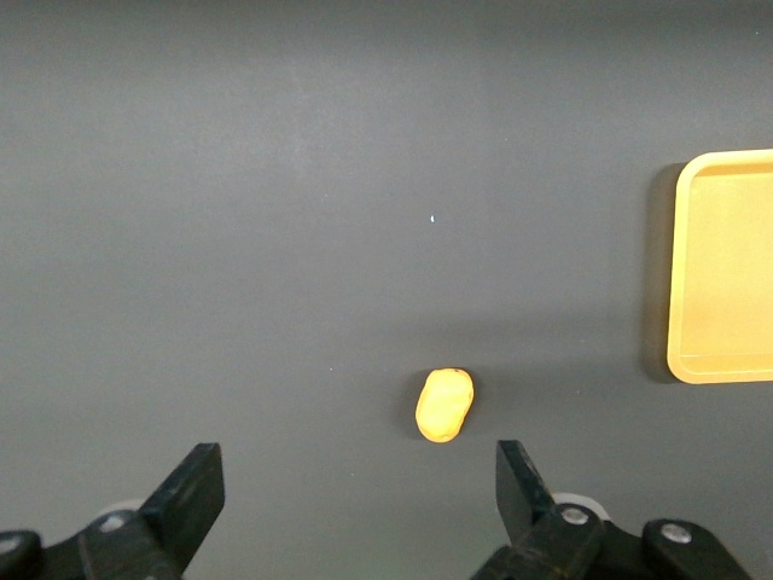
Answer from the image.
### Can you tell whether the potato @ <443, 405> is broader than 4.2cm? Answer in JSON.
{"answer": true}

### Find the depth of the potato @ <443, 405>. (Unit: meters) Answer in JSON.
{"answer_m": 0.540}

